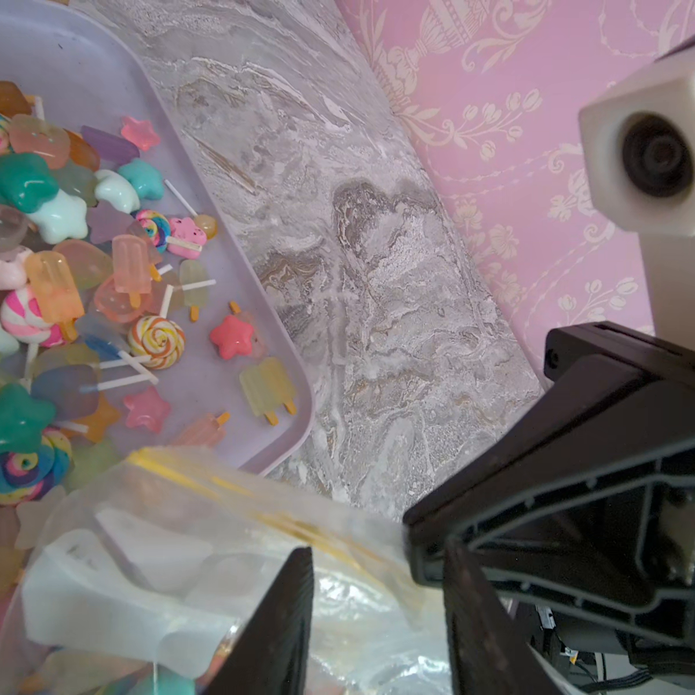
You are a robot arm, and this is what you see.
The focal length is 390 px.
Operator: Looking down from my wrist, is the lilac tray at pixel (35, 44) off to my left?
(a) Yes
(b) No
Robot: (a) Yes
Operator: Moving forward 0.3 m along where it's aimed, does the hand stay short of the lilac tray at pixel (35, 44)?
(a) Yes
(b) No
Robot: (b) No
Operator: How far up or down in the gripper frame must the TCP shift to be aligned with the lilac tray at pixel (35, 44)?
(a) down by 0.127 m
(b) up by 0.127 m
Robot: (b) up by 0.127 m
